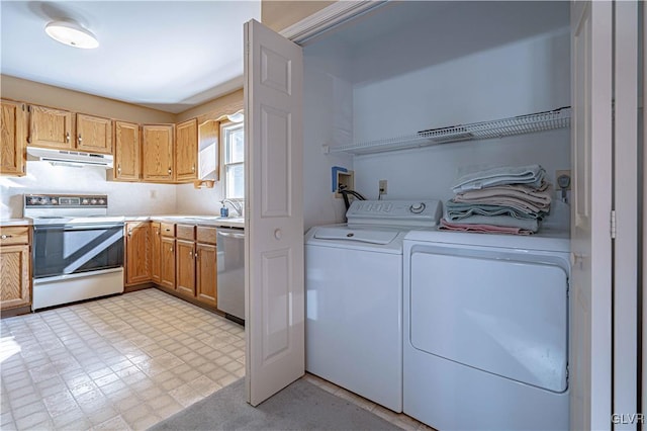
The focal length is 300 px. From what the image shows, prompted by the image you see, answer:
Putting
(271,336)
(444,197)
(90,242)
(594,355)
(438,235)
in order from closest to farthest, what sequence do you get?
1. (594,355)
2. (438,235)
3. (271,336)
4. (444,197)
5. (90,242)

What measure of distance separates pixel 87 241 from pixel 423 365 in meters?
3.61

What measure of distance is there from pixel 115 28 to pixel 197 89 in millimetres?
1271

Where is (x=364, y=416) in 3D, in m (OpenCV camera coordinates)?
(0.21, 1.02, 1.55)

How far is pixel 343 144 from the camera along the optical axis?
2322 millimetres

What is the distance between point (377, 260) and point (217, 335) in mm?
1677

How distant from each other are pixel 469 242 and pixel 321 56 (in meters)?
1.61

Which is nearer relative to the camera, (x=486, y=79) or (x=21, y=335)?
(x=486, y=79)

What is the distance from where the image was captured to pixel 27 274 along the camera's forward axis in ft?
9.81

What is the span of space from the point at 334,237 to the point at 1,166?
3.60 m

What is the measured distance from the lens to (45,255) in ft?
10.0

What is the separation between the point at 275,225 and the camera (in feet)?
5.56

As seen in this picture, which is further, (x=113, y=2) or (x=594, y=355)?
(x=113, y=2)

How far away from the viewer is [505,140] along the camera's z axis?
179 centimetres

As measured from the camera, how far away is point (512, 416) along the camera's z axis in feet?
4.05

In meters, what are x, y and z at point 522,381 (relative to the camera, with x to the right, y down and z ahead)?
(0.79, 0.66, 1.21)

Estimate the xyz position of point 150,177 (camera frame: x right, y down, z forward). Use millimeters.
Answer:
(-2341, -512, 4113)

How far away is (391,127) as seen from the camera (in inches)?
88.3

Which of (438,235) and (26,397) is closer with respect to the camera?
(438,235)

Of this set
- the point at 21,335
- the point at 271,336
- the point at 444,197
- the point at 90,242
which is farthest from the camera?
the point at 90,242

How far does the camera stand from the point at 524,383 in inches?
47.4

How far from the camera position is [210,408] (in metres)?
1.60

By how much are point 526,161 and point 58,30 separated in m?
3.43
